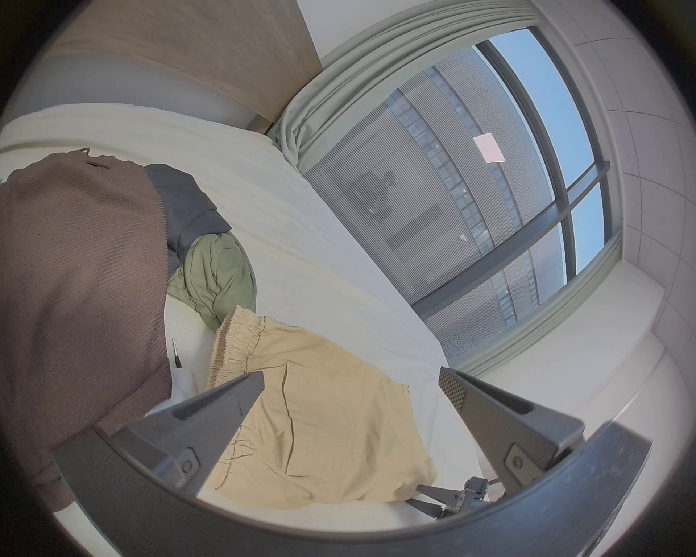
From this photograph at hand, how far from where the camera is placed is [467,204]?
110.7cm

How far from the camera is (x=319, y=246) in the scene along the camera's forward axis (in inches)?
22.38

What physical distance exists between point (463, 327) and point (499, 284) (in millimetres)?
482

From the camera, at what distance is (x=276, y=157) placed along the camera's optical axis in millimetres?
735

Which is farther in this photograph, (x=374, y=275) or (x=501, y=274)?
(x=501, y=274)

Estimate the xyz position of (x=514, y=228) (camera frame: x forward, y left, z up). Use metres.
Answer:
(1.155, -1.293, 0.403)

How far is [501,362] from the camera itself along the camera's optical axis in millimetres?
1431

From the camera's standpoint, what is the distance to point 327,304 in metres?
0.411

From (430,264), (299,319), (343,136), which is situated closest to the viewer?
(299,319)

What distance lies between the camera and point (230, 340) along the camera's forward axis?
141mm

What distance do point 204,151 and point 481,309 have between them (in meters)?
1.883

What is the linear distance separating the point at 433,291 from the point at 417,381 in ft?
3.320

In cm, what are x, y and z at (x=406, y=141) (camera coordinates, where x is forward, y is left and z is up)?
(94.8, -34.0, 83.3)

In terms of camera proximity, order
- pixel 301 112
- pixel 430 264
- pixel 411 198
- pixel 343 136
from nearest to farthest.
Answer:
pixel 301 112 < pixel 343 136 < pixel 411 198 < pixel 430 264

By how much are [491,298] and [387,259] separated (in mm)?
952

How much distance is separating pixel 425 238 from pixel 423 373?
0.909 meters

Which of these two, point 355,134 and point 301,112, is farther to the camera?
point 355,134

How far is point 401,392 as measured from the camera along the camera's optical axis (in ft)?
1.393

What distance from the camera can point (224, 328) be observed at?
0.145m

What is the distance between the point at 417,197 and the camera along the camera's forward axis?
1.113 meters

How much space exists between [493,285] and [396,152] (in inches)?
48.58

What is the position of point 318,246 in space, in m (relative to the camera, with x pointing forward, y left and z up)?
(0.558, 0.094, 0.102)
